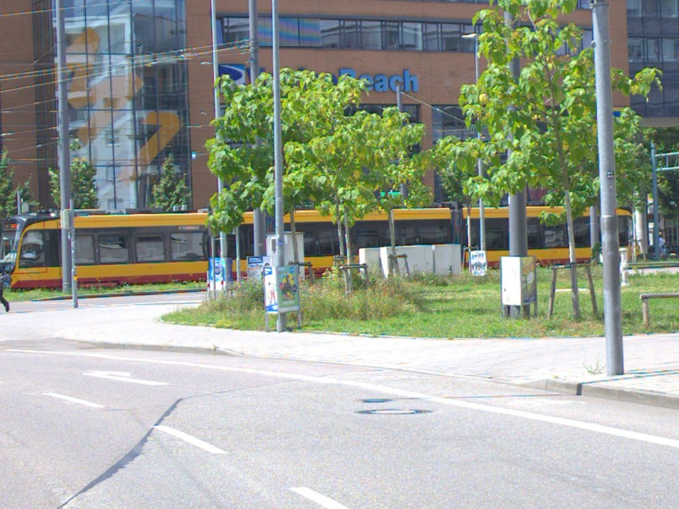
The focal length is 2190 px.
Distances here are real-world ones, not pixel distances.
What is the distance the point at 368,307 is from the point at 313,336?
124 inches

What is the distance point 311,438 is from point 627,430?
2883mm

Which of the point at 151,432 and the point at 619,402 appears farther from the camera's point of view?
the point at 619,402

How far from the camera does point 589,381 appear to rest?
991 inches

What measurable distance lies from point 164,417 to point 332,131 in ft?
80.4

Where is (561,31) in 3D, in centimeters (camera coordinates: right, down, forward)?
(372, -371, 3661)

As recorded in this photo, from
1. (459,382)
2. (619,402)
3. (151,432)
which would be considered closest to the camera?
(151,432)

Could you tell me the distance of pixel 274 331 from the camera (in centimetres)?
4278

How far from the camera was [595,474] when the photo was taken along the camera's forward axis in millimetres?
15795

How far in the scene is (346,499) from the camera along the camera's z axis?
14.2 meters

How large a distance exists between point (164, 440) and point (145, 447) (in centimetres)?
65

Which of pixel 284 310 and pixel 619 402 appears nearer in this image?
pixel 619 402

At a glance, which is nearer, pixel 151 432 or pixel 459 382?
pixel 151 432

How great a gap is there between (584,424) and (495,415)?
138cm

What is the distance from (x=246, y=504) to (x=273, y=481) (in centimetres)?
151

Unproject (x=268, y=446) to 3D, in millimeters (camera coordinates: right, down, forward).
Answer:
(-601, 1623, 18635)

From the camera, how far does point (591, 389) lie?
24513 millimetres

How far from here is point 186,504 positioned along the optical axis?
14051 mm

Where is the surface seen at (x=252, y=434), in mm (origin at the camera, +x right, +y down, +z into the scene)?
(-796, 1624, 19901)

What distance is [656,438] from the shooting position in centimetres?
1884

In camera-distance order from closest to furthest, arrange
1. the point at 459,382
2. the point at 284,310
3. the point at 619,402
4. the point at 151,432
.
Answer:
the point at 151,432 → the point at 619,402 → the point at 459,382 → the point at 284,310

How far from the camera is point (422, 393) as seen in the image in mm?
25741

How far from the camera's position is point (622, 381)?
81.9 ft
